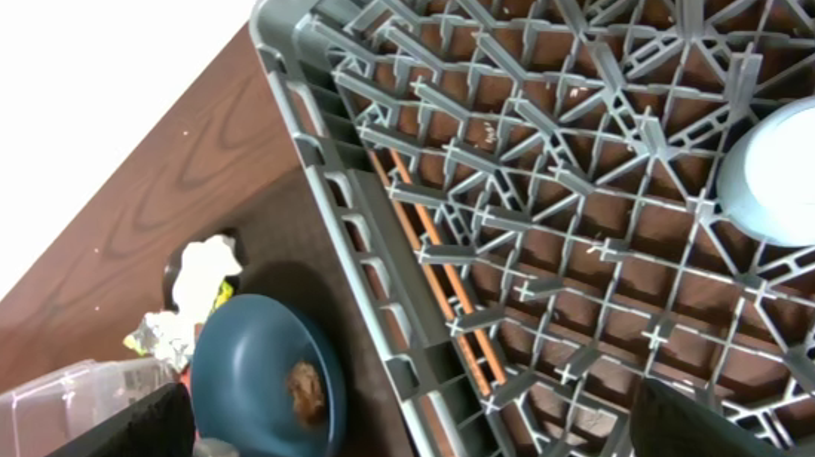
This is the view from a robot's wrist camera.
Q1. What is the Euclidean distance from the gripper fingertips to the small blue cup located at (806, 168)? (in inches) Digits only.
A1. 8.5

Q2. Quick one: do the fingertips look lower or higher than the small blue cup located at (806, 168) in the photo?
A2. lower

